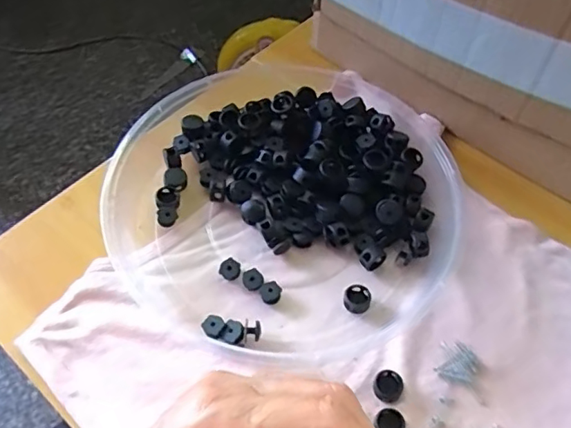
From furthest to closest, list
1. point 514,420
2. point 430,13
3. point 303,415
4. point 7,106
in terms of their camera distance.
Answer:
point 7,106, point 430,13, point 514,420, point 303,415

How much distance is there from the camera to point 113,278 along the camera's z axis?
35.1 cm

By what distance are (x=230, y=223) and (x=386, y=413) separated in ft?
0.538

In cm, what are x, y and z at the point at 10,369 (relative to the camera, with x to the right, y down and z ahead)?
(-43.1, 24.4, 83.9)

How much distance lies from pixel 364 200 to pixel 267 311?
102 millimetres

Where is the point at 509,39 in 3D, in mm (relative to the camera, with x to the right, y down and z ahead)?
(142, -111, 339)

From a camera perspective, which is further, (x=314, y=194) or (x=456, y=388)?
(x=314, y=194)

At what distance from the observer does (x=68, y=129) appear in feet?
3.647

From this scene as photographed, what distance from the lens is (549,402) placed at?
316mm

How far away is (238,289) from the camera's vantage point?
35.3 centimetres

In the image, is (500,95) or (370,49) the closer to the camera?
(500,95)

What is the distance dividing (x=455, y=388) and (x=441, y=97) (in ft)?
0.716

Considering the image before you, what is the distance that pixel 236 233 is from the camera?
1.237 feet

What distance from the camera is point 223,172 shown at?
0.400 meters

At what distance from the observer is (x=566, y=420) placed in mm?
311

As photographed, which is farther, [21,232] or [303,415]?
[21,232]

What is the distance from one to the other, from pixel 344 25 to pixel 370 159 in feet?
0.421

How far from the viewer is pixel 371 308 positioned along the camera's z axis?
1.135ft

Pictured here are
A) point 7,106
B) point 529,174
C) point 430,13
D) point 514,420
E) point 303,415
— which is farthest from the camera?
point 7,106

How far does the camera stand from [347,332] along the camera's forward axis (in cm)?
33.8

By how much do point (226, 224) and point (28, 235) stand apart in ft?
0.457

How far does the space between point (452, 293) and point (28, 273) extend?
0.927 ft

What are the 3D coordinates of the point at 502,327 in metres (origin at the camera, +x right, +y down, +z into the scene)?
(0.139, 0.073, 0.342)
